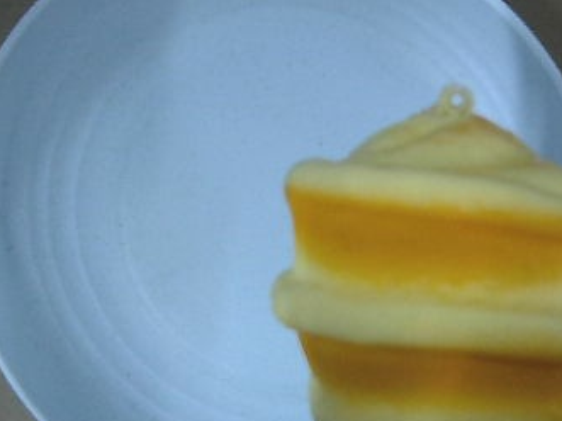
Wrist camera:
[request] Given pixel (72,150) and the bread at (454,289), return the one farther from the camera.
[reply] pixel (72,150)
[request] What depth would a depth sensor at the camera report for pixel (80,128)? [centimeters]
[reply] 26.8cm
[request] Could you estimate how far the blue plate at (157,258) is from the camera? [centimeters]
[reply] 27.8cm
[request] Depth to pixel (513,316), please. [centimeters]
[reply] 12.8cm
[request] how far away is the blue plate at (157,258) from the bread at (454,289)
[centimeters]
[reply] 16.5cm
